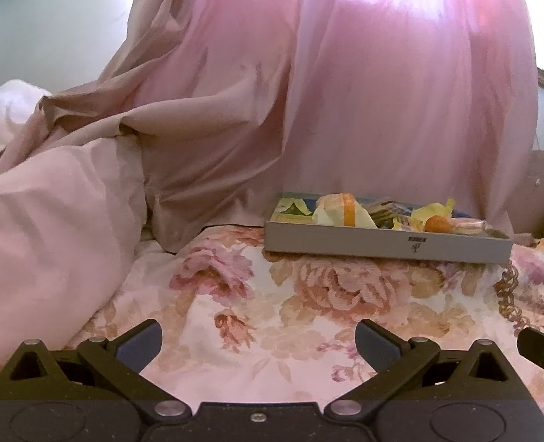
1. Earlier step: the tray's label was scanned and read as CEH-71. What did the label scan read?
The label scan read CEH-71.
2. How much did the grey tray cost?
I can't tell the tray's price from the photo.
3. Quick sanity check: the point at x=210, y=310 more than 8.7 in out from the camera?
yes
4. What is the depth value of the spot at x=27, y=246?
around 6.7 in
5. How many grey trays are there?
There is one grey tray.
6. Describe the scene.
A shallow grey tray holding several wrapped or colourful items sits on a pale fabric surface with a pink floral print. Draped pink fabric hangs behind it, and more pale pink fabric is bunched on the left. Dark gripper parts show along the bottom edge.
